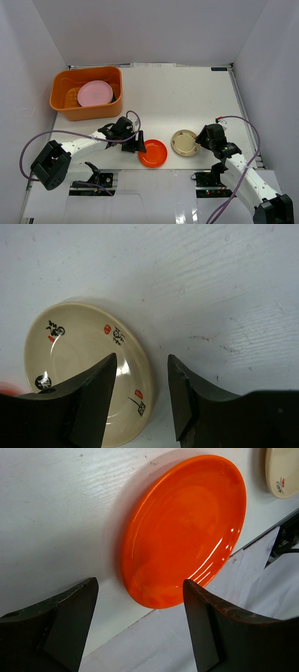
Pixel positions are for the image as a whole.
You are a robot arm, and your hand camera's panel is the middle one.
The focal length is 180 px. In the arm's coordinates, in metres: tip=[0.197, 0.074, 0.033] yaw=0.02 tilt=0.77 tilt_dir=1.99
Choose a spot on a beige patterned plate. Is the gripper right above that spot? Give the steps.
Beige patterned plate: pixel (84, 345)
Where the gripper would land: (145, 356)
Gap right in the picture ≈ -0.070 m
Gap up in the picture ≈ 0.001 m
Picture right, in the arm's axes = (cos(yaw), sin(yaw)) = (cos(0.02), sin(0.02)) = (1.000, 0.020)
Picture up, in the arm's axes = (-sin(yaw), cos(yaw)) = (-0.020, 1.000)
Move = gap right * picture right + gap up * picture up = -0.070 * (1.000, 0.020) + 0.001 * (-0.020, 1.000) = (-0.070, 0.000) m
New position = tip + move = (0.197, 0.074) + (-0.070, 0.000) = (0.127, 0.074) m
Distance to move = sqrt((-0.070)^2 + 0.000^2) = 0.070 m
Lined up (within 0.02 m)? 0.070 >= 0.02, so no
